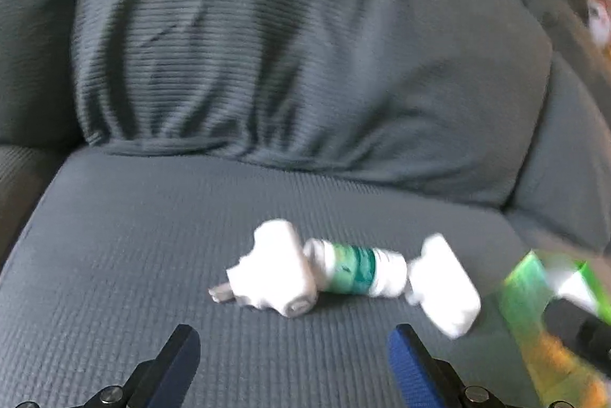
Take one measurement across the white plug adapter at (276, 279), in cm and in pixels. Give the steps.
Physical size ~ 5.7 cm
Opposite edges: (244, 255), (312, 307)
Size in pixels = sqrt((312 - 244)**2 + (307 - 255)**2) = 86 px
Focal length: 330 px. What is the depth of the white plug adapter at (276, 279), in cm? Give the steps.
Depth = focal length * physical size / size in pixels = 330 * 5.7 / 86 = 21.9 cm
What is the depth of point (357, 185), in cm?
39.4
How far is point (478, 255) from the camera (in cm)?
36.9
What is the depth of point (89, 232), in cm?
23.5
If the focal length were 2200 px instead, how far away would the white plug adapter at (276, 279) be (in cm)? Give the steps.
Depth = focal length * physical size / size in pixels = 2200 * 5.7 / 86 = 145.8 cm
